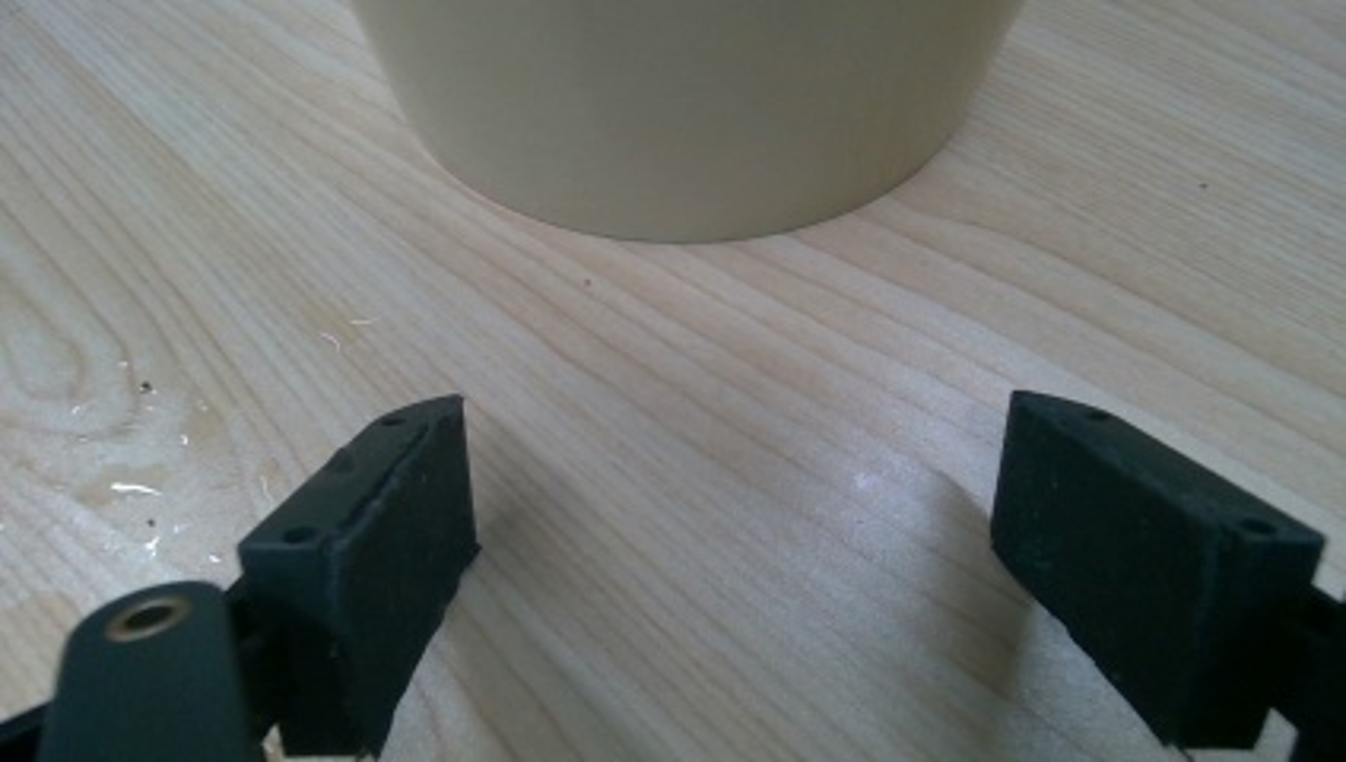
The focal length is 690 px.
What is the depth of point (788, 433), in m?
0.11
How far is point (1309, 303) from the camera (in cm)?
12.3
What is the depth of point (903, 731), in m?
0.09
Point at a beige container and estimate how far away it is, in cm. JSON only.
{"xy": [655, 119], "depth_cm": 10.5}
